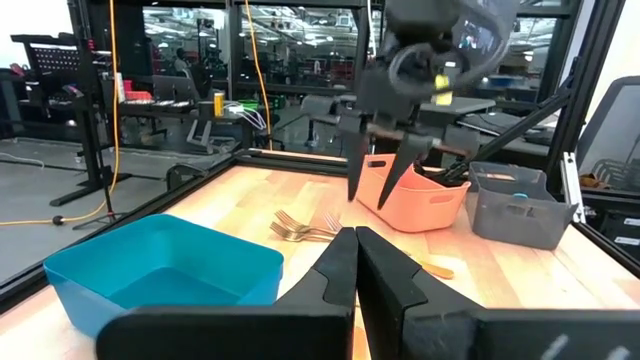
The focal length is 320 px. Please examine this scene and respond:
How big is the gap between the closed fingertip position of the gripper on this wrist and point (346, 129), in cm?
24.0

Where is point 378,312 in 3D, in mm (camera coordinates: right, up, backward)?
(13, -30, -75)

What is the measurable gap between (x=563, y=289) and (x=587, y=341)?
47.3 cm

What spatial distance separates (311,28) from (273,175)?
3.225 m

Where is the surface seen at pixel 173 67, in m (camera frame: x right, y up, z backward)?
(-1.648, 1.277, -3.544)

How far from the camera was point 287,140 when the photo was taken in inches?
149.38

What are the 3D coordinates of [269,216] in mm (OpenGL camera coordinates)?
(-91, -56, -552)

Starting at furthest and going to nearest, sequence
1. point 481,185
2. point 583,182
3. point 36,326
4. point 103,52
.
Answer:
point 103,52
point 583,182
point 481,185
point 36,326

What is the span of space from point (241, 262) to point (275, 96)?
3539mm

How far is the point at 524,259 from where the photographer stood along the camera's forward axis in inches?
18.36

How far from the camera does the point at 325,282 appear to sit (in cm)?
6.6

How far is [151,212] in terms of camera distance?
0.519 m

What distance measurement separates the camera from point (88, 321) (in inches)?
11.07

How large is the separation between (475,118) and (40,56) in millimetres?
2542

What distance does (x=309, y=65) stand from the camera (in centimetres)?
359.9

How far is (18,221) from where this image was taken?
214.1 cm

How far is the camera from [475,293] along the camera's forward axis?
38.4cm

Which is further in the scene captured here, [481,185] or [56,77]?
[56,77]

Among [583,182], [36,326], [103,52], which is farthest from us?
[103,52]

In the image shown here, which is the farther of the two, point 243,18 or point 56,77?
point 243,18

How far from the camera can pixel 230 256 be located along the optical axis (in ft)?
1.140

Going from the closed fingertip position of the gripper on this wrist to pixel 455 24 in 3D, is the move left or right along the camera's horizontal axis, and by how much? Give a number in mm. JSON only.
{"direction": "right", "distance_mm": 101}

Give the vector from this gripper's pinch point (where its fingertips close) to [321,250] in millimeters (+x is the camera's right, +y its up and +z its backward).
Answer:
(-12, -76, -349)

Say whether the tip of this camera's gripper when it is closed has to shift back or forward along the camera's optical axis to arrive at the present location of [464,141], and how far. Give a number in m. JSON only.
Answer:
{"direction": "forward", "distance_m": 0.195}

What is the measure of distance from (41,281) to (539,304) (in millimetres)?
561

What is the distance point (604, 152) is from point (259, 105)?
6.660ft

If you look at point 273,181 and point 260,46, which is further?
point 260,46
